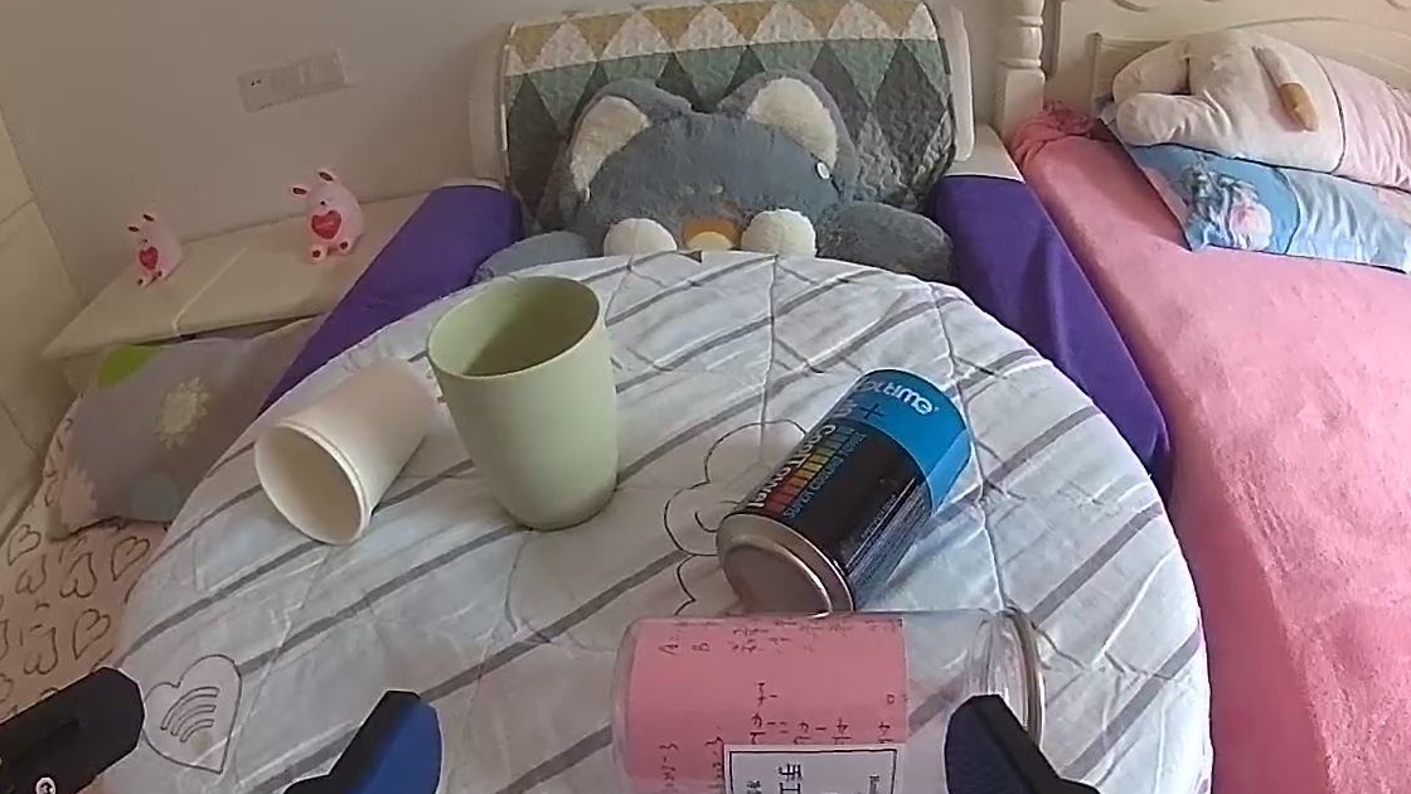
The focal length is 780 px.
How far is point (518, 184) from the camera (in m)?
1.101
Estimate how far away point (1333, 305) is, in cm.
70.7
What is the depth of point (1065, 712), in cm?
27.1
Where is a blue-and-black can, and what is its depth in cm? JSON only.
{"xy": [832, 523], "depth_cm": 28.2}
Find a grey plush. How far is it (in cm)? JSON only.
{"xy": [692, 165], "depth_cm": 94.4}
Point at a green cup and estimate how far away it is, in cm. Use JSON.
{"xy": [496, 393], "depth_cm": 30.6}
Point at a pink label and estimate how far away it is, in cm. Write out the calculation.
Pixel: (706, 683)
Edge pixels: (623, 714), (906, 706)
Apparent size = √((906 − 623)² + (714 − 706)²) = 283 px
Actual size ≈ 8.7 cm
Distance = focal length × actual size ÷ apparent size = 780 × 8.7 ÷ 283 = 24.0 cm
